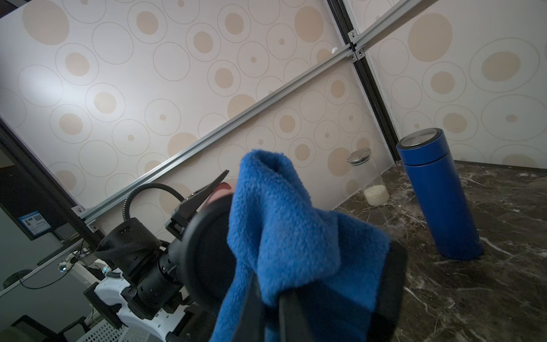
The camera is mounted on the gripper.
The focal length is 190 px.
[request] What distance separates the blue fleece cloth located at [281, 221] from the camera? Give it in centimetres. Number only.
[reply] 7.6
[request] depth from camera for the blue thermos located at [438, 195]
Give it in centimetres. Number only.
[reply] 30.7
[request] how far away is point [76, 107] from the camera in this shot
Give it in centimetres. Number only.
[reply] 55.1
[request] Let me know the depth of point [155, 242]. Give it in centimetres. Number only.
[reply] 30.3
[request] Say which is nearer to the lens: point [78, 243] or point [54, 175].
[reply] point [54, 175]
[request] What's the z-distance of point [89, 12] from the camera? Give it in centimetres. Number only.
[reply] 52.6
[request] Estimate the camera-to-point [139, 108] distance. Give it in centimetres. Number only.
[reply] 58.3
